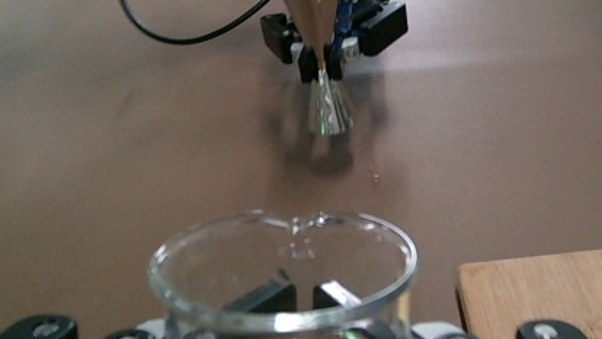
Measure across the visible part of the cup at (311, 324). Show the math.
Physical size ≈ 4.9 cm
Edges: (165, 324), (407, 324)
Apparent size = 407 - 165 = 242 px
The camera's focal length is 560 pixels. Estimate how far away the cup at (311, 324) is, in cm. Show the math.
Distance = focal length * physical size / apparent size = 560 * 4.9 / 242 = 11.3 cm
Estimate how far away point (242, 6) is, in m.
0.834
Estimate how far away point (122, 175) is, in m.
0.500
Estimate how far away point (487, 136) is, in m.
0.488
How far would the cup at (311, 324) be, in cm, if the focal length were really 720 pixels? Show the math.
Distance = focal length * physical size / apparent size = 720 * 4.9 / 242 = 14.6 cm
